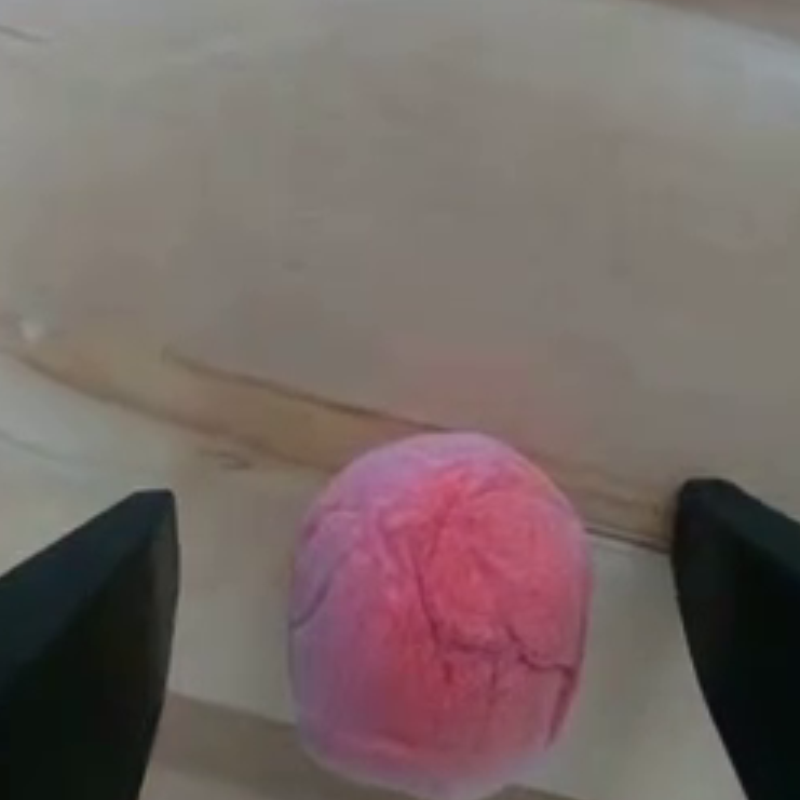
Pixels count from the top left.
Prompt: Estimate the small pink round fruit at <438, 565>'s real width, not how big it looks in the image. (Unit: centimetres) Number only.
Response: 2.6

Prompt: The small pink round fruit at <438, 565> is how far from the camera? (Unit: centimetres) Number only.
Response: 8.9

